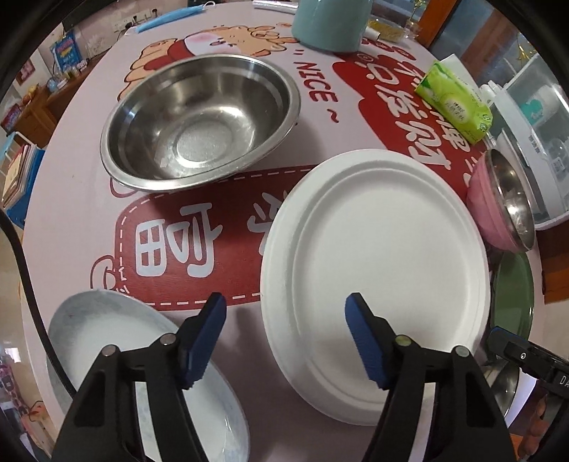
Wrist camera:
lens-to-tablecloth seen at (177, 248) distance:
14 centimetres
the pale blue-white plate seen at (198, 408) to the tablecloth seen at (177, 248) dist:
12 centimetres
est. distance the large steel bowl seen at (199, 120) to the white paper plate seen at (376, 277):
20 centimetres
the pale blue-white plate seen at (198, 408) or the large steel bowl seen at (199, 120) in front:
the pale blue-white plate
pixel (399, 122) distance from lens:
21 centimetres
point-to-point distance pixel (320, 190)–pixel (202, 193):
9 centimetres
